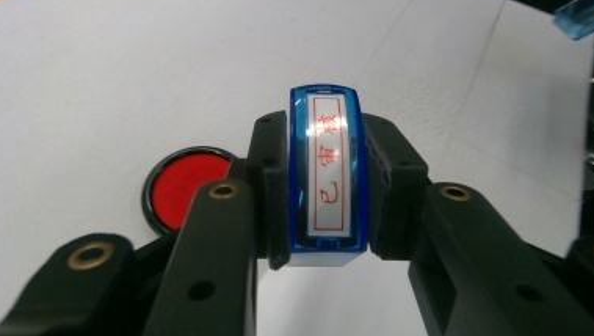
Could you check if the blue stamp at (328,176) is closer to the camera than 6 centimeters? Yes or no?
no
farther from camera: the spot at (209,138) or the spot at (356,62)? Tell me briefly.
The spot at (356,62), I'd say.
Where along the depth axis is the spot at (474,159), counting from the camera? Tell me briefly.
It's about 26.9 centimeters away.
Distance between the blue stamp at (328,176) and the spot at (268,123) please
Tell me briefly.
It comes to 2.5 centimeters.
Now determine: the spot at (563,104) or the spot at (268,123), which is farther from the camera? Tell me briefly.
The farther one is the spot at (563,104).
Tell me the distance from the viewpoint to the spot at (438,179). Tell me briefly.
Maybe 25.3 centimeters.
